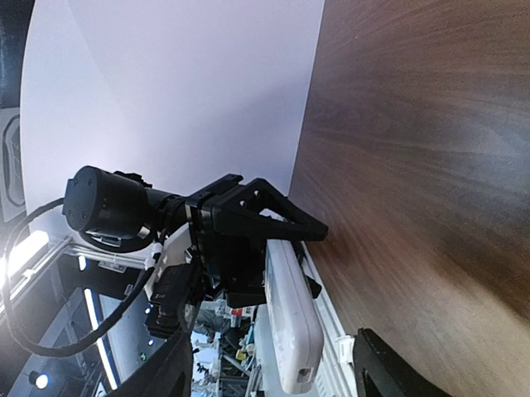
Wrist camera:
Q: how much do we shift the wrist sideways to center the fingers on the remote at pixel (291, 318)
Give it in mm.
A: 8 millimetres right, approximately.
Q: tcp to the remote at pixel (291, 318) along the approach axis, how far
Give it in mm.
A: Still 25 millimetres.
